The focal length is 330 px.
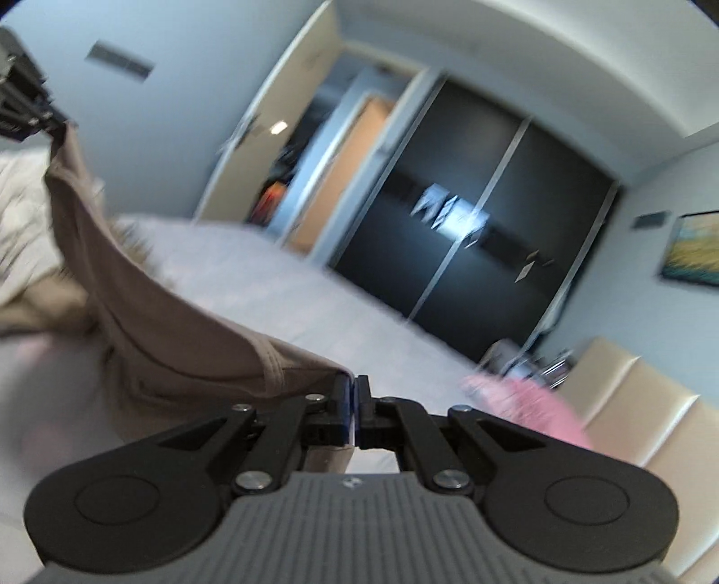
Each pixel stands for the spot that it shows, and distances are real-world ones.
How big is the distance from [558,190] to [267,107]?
2.22 m

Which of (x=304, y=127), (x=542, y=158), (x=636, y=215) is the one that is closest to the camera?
(x=636, y=215)

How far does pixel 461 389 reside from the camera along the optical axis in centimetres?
126.4

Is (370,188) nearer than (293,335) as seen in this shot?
No

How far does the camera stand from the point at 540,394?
1.10 metres

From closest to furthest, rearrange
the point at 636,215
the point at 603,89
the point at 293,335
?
the point at 293,335
the point at 603,89
the point at 636,215

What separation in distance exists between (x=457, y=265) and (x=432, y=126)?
1.13m

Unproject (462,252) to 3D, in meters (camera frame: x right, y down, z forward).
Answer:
(0.799, -0.389, 2.465)

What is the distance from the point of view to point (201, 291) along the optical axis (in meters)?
0.84

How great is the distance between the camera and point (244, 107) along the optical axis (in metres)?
1.86

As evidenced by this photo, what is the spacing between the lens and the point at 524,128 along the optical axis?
7.077 ft

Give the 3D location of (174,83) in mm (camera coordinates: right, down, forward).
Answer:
(-980, -1177, 1316)

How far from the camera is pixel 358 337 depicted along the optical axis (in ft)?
3.88

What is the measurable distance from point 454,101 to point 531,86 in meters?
0.65

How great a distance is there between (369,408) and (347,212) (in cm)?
262.3

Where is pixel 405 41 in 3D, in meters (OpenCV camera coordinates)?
(0.393, -2.130, 2.110)

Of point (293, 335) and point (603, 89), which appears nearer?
point (293, 335)

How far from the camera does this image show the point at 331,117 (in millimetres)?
3250

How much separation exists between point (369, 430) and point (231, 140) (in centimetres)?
219.6

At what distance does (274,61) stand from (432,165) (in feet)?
4.63

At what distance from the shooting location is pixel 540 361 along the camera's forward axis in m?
2.02

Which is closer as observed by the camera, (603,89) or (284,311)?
(284,311)

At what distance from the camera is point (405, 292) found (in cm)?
262.4
